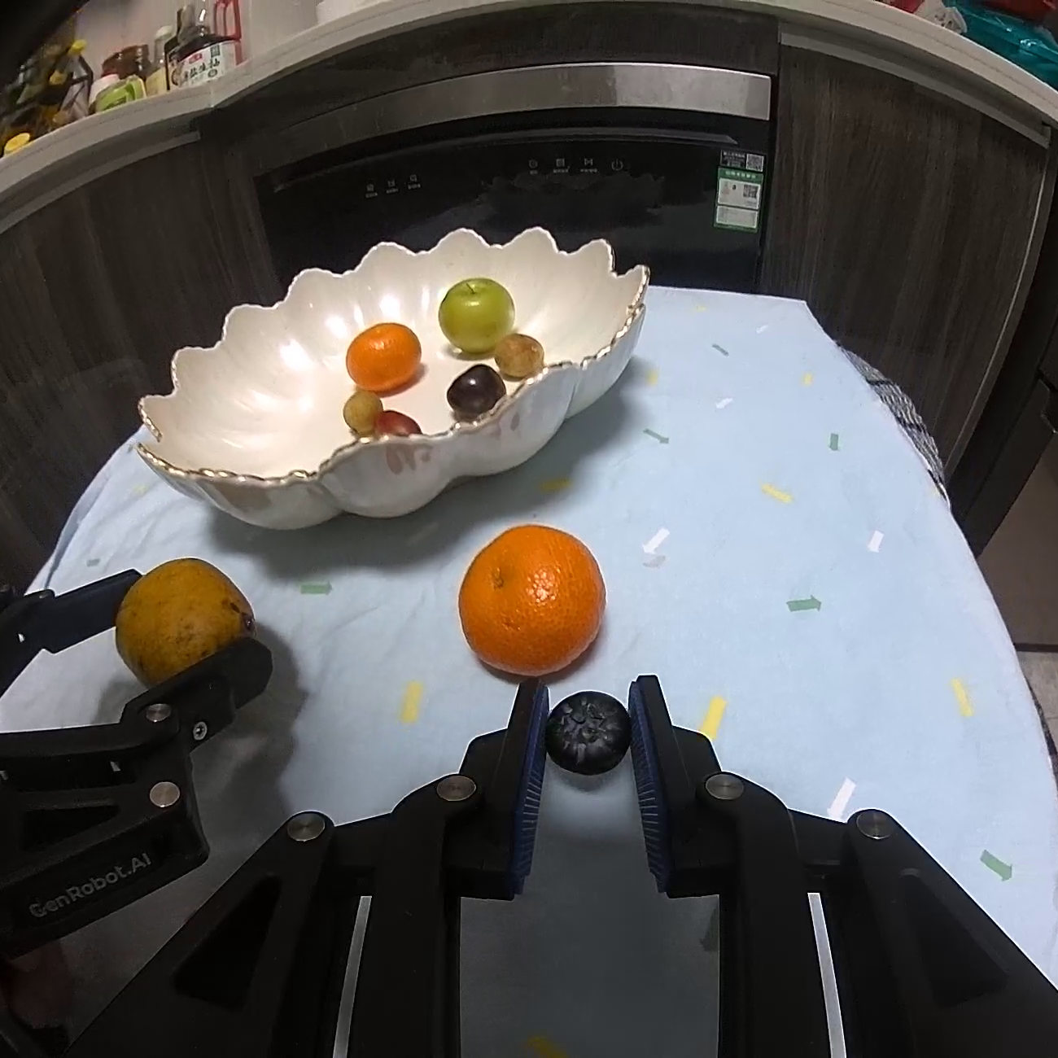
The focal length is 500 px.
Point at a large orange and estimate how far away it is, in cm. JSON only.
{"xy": [531, 601], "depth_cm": 13.9}
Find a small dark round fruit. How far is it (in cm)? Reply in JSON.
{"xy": [586, 736], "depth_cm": 11.6}
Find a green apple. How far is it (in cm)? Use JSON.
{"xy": [478, 310], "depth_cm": 26.5}
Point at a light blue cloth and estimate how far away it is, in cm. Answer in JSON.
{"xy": [894, 688], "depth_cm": 14.6}
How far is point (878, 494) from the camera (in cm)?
20.6
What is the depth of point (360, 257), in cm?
47.0
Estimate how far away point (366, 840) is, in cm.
6.5
